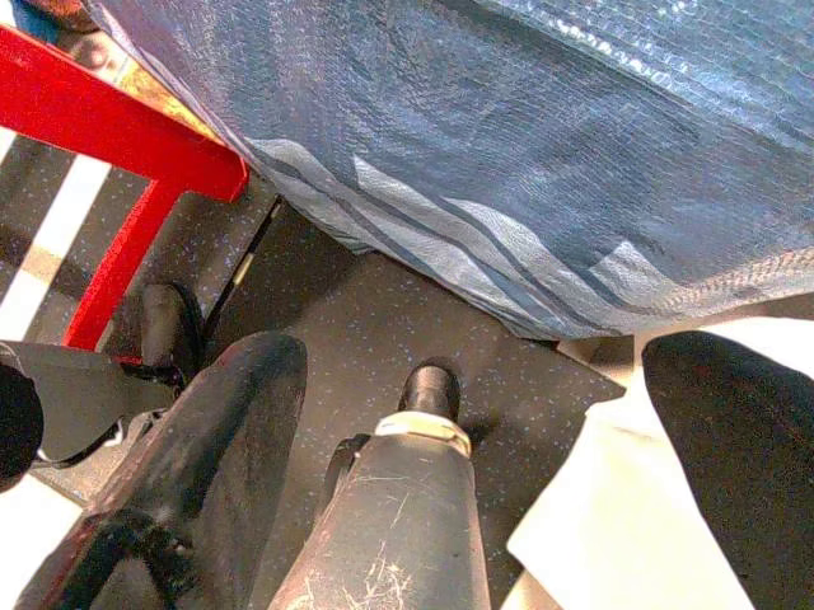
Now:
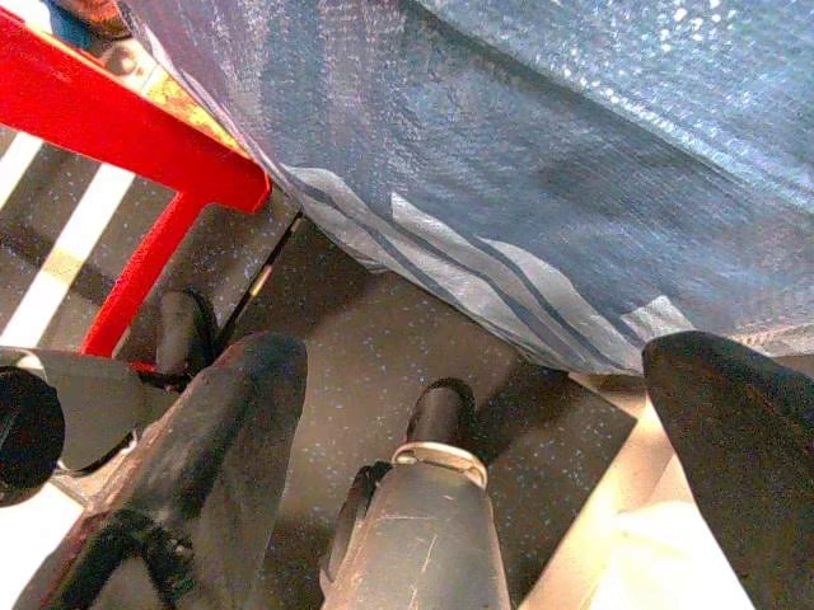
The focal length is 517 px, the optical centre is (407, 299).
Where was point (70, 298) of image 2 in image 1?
[51, 296]
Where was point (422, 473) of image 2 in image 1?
[401, 441]
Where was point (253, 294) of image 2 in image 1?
[237, 282]
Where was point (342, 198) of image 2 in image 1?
[309, 170]
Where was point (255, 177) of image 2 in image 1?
[231, 164]
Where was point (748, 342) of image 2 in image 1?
[716, 287]
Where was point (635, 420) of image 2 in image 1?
[624, 389]
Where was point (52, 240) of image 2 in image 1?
[30, 239]
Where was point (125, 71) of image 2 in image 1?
[96, 65]
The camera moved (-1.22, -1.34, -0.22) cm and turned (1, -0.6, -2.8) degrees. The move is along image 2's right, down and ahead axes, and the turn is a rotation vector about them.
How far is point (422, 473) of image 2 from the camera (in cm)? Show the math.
Same point in image 1: (401, 441)
Lens distortion: small
With the camera's turn undone = (401, 441) rotated by (-1, 0.6, 2.8) degrees = (399, 450)
Disparity in x = 399 - 422 = -23 px
Pixels from centre = 399 - 407 = -8 px
Depth = (focal length * move right - pixels from centre * move ahead) / disparity = (517 * (-1.22) - (-8) * (-0.22)) / (-23) = (-630.74 - 1.76) / (-23) = -632.5 / (-23) = 27.5 cm
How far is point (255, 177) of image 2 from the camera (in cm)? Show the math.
Same point in image 1: (231, 164)
Lens distortion: small
With the camera's turn undone = (231, 164) rotated by (-1, 0.6, 2.8) degrees = (244, 166)
Disparity in x = 244 - 255 = -11 px
Pixels from centre = 244 - 407 = -163 px
Depth = (focal length * move right - pixels from centre * move ahead) / disparity = (517 * (-1.22) - (-163) * (-0.22)) / (-11) = (-630.74 - 35.86) / (-11) = -666.6 / (-11) = 60.6 cm
